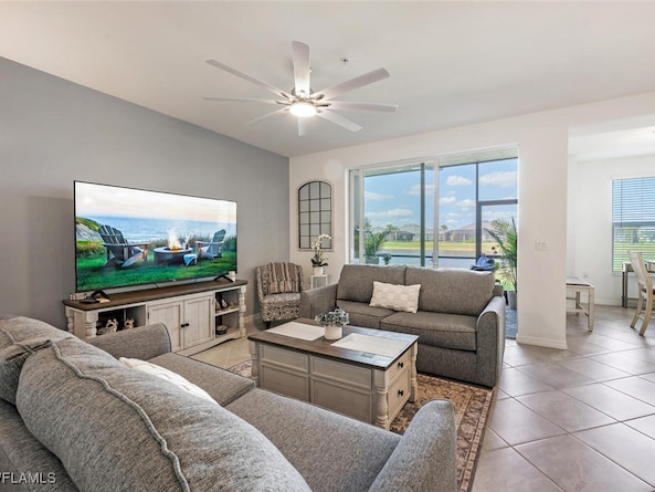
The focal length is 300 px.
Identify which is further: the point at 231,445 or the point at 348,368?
the point at 348,368

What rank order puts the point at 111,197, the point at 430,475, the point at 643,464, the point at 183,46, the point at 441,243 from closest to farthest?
the point at 430,475
the point at 643,464
the point at 183,46
the point at 111,197
the point at 441,243

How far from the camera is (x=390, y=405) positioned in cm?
194

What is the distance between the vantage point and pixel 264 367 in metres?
2.31

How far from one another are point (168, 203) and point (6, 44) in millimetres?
1581

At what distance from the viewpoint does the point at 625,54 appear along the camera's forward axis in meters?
2.31

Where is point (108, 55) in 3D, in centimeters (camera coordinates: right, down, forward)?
(-166, -145, 232)

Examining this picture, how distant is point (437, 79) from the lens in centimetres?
266

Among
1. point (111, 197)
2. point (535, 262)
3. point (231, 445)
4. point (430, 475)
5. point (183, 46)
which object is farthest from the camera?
point (535, 262)

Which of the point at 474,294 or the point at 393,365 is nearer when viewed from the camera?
the point at 393,365

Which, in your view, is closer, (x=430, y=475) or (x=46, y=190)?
(x=430, y=475)

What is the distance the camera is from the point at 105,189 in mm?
2755

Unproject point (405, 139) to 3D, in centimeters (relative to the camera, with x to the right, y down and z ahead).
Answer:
(111, -149, 426)

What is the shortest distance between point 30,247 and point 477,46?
3.83 meters

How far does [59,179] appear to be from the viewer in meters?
2.65

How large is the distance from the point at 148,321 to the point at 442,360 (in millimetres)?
2708

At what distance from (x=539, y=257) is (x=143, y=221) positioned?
4326mm

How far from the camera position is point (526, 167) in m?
3.51

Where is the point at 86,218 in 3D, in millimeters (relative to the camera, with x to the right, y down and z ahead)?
(-2072, -236, 2619)

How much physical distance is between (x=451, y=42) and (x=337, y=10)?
0.88m

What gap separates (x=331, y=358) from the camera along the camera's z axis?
1.96 meters

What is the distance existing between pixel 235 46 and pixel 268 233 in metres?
2.92

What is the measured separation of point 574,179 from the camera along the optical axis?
5.26 meters
